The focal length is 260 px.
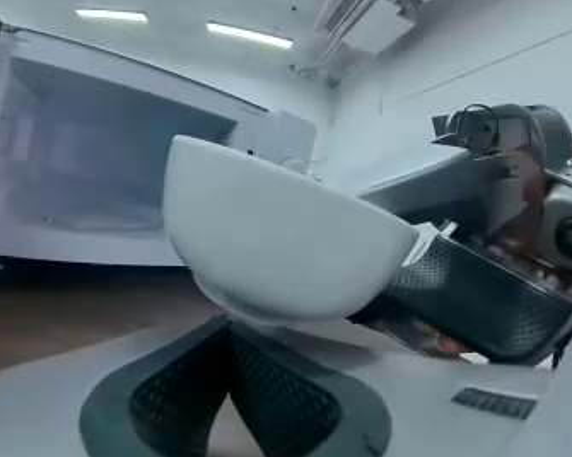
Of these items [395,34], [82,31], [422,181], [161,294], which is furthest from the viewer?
[82,31]

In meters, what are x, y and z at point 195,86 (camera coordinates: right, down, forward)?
(-0.103, -0.169, 0.262)

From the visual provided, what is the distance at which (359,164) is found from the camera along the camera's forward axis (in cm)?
341.4

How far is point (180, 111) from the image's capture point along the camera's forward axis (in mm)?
281

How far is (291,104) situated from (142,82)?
4.451 metres

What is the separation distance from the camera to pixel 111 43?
123.10 inches

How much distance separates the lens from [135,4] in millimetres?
2644

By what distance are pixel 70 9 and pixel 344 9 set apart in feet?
14.278

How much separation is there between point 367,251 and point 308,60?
478.8 cm

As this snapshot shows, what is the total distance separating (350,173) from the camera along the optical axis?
11.795 feet

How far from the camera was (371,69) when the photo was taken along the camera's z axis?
3271 millimetres

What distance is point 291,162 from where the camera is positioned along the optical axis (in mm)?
354

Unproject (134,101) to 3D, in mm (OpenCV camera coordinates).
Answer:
(-180, -152, 250)

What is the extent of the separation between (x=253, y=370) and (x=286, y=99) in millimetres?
4660

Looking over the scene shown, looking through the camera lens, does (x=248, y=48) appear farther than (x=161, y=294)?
Yes

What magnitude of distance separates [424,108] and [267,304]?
2851mm

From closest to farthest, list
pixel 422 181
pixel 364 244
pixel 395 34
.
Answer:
pixel 364 244 < pixel 422 181 < pixel 395 34

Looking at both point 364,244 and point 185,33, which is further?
point 185,33

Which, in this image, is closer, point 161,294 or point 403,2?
point 161,294

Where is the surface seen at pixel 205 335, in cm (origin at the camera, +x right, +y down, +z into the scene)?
(-2.8, 4.1, 9.1)

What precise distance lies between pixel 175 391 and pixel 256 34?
12.578 ft

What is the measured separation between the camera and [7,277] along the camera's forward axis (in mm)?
173

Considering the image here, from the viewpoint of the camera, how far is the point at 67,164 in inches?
14.40
